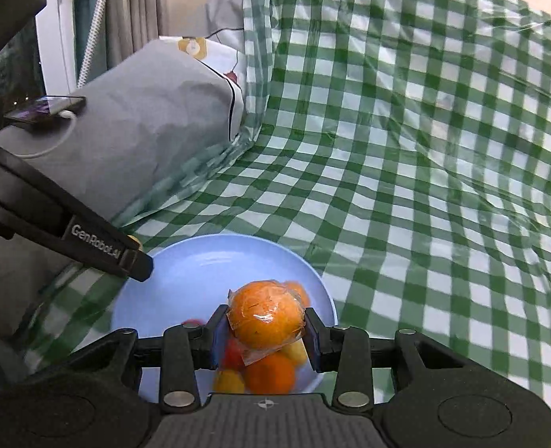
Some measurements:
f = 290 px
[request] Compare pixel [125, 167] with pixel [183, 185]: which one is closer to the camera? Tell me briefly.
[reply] Pixel [125, 167], it seems.
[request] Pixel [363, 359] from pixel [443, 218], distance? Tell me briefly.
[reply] That's roughly 402mm.
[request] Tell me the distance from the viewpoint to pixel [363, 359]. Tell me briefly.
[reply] It's roughly 73mm from the lens.
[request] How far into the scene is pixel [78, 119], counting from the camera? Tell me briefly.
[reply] About 263mm.
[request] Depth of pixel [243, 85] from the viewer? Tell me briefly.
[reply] It's about 494mm away.
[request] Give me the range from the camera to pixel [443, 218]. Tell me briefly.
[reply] Maybe 399mm.
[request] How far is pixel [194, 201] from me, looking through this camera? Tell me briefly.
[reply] Roughly 399mm.
